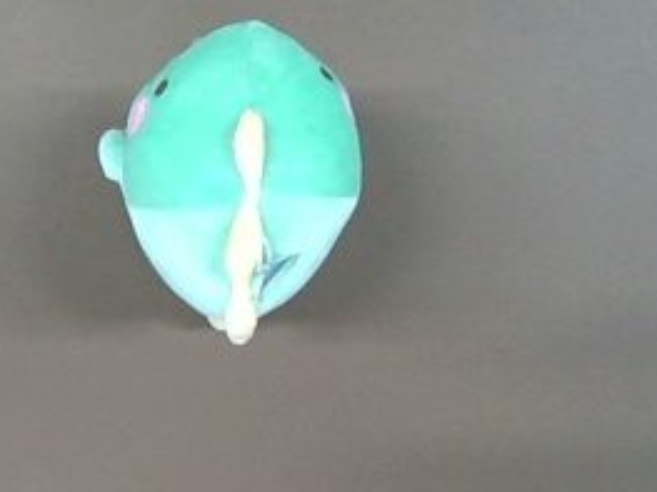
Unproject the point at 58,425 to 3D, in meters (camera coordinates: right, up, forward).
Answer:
(-0.166, -0.111, 0.574)

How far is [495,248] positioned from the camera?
59.2 centimetres

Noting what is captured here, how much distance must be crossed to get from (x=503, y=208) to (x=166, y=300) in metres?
0.205

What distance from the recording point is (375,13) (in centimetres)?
56.6

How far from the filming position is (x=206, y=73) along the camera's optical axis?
0.396 meters

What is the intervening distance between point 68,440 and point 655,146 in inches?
15.27

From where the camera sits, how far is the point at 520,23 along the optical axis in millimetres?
577

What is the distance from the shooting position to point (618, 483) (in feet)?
2.035

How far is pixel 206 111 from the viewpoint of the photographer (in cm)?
39.1

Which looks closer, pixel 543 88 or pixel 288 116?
pixel 288 116

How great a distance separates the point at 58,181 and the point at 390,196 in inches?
7.65

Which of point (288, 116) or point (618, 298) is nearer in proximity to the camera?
point (288, 116)

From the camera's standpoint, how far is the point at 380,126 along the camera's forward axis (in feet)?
1.885

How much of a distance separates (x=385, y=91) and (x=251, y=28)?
17.6cm

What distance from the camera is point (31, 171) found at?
1.813 ft

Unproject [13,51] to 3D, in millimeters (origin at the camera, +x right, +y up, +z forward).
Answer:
(-180, 112, 543)

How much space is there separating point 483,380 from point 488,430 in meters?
0.032

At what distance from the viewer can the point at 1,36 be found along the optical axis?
0.541 metres

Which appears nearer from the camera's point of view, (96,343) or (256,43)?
(256,43)

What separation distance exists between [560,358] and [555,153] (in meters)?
0.122

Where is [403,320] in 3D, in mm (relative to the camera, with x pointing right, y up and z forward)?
(43, -46, 591)
